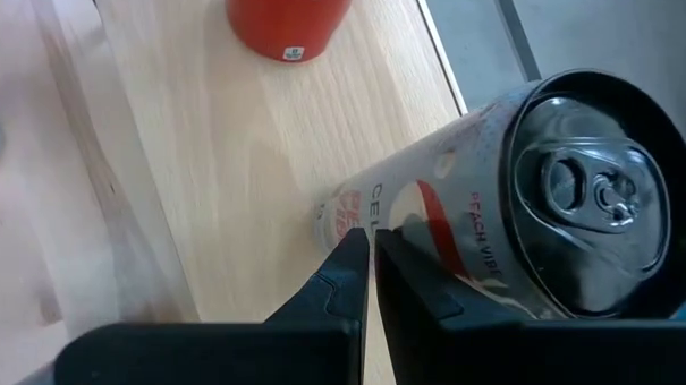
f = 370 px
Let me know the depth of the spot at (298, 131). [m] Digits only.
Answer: 0.217
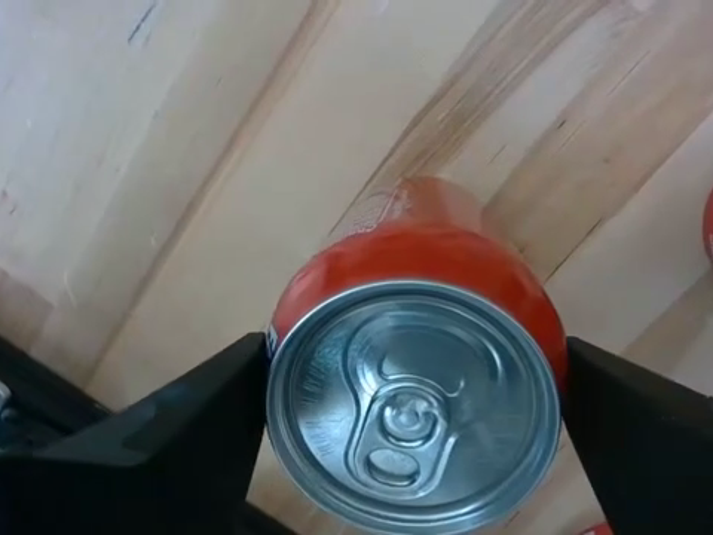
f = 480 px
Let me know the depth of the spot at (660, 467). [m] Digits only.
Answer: 0.070
